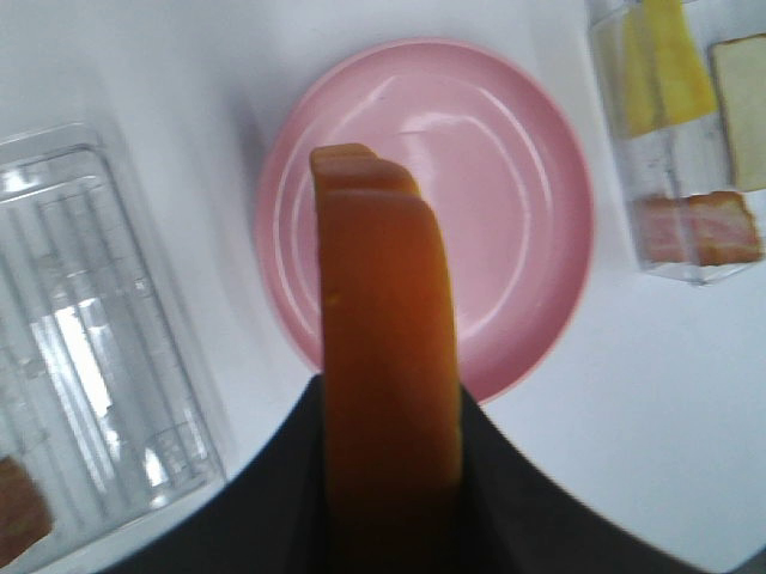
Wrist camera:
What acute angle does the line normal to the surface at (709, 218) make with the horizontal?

10°

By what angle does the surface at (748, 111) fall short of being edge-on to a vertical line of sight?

5°

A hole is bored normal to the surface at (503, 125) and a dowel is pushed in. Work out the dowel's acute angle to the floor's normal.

26°

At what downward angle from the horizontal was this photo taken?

69°

